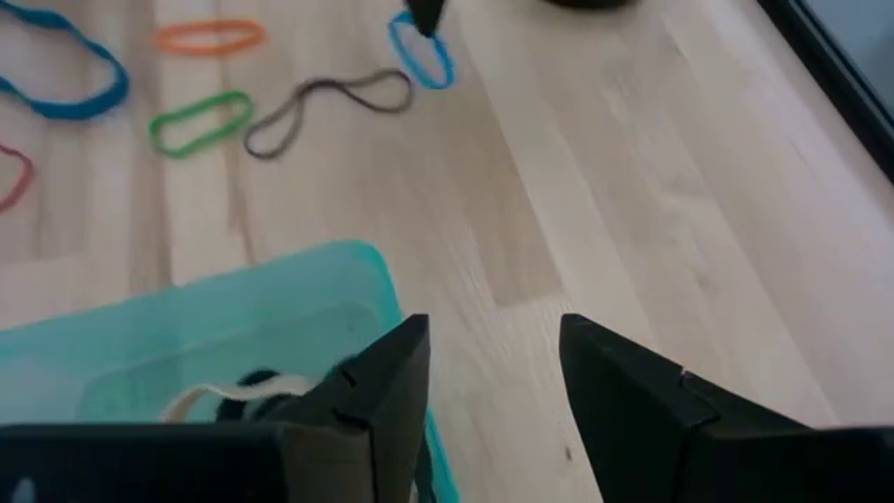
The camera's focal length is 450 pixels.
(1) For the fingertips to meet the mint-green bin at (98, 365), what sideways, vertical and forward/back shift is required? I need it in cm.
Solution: Left 20.3 cm, down 8.8 cm, forward 11.2 cm
